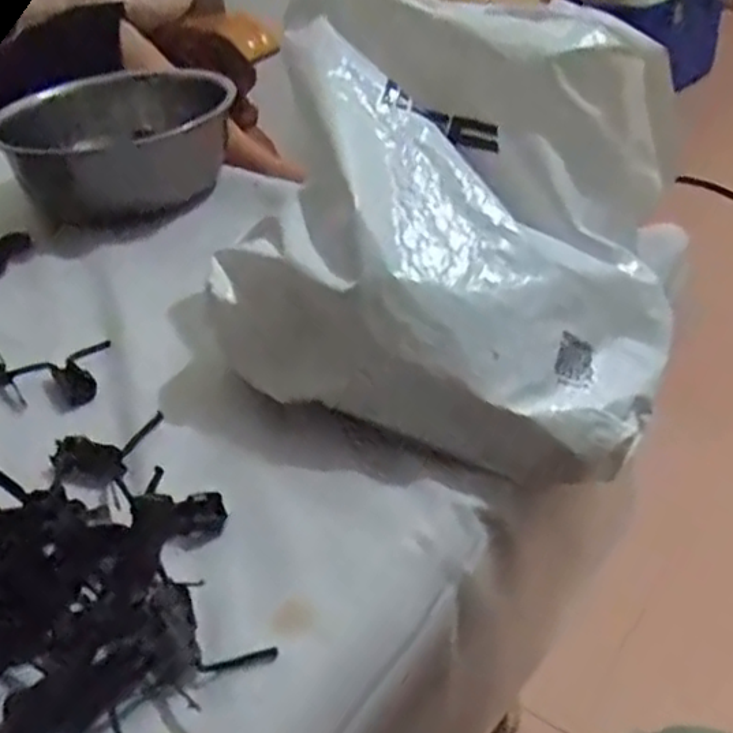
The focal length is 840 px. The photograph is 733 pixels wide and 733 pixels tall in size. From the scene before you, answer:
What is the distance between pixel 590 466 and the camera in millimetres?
484

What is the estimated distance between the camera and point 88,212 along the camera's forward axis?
2.573 ft

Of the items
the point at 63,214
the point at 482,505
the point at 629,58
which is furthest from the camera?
the point at 63,214

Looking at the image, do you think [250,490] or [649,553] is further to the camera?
[649,553]

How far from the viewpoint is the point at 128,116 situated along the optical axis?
923 mm

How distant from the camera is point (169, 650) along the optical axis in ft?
1.311

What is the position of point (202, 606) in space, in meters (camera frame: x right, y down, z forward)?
(-0.082, 0.119, 0.421)

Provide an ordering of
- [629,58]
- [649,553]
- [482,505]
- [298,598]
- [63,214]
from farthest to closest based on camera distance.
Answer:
1. [63,214]
2. [649,553]
3. [629,58]
4. [482,505]
5. [298,598]

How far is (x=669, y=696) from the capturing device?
660mm

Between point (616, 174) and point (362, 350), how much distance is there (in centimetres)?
21.7

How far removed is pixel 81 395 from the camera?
1.884 ft

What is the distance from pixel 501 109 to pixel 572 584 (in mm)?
367

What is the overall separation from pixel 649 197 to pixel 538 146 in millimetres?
108

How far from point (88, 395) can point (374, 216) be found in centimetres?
24.0

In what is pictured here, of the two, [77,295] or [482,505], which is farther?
[77,295]

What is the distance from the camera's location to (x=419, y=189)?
50.9 centimetres

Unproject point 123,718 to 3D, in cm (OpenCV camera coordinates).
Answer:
(-10.8, 15.6, 37.5)

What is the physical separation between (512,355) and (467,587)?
13.1 centimetres

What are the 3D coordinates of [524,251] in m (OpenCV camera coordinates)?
(0.094, -0.068, 0.504)

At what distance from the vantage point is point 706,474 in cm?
62.0

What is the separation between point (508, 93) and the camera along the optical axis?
21.15 inches

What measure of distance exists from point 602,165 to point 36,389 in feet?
1.360

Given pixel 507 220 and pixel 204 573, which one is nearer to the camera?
pixel 204 573
